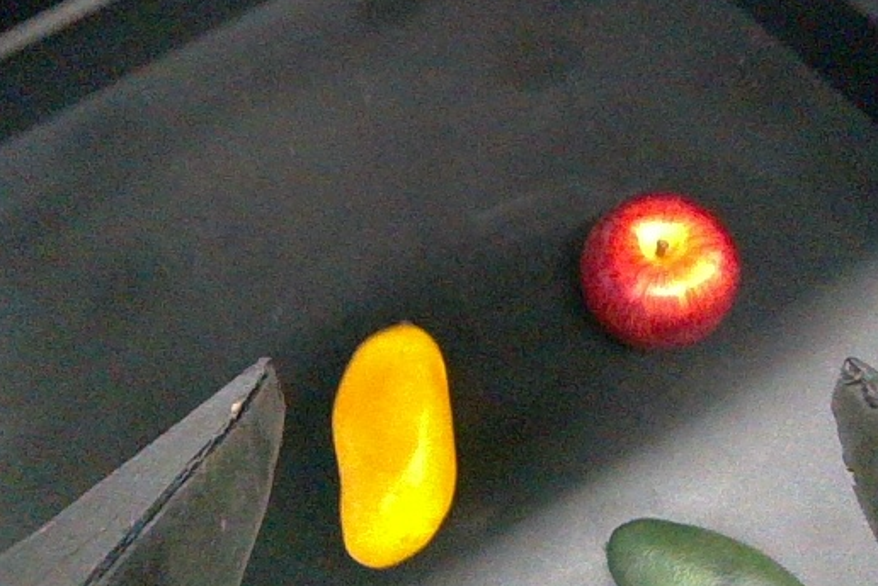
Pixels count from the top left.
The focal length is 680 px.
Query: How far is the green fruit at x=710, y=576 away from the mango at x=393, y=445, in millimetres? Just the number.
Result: 153
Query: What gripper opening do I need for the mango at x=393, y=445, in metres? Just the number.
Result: 0.061
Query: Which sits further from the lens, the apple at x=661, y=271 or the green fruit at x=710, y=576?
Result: apple
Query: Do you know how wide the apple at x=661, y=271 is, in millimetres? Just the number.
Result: 79
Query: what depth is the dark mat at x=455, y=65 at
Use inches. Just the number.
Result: 19.8
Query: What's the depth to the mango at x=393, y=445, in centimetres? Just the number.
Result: 33.2
